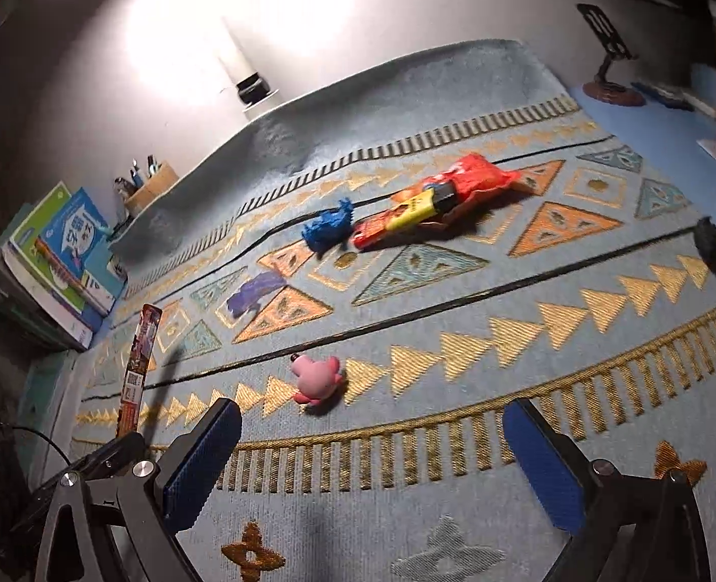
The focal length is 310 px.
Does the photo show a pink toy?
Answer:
yes
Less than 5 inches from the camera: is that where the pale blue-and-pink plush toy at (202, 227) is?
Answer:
I can't see the pale blue-and-pink plush toy here.
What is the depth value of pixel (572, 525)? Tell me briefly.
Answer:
Somewhere near 1.8 inches.
